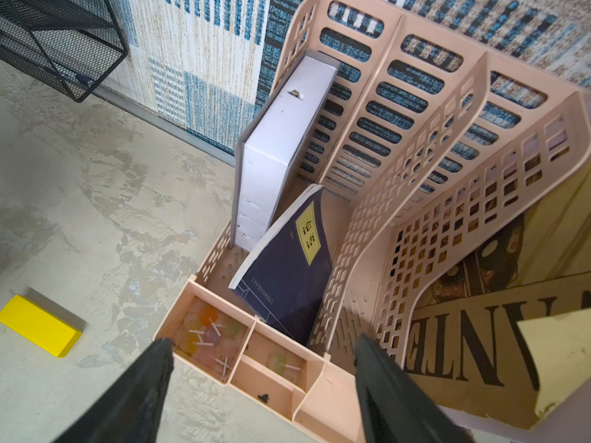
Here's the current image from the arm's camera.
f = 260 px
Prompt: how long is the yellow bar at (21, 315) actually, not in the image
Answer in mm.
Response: 96 millimetres.

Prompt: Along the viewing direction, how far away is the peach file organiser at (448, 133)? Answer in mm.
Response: 235 millimetres.

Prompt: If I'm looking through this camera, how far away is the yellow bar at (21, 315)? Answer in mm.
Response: 307 millimetres.

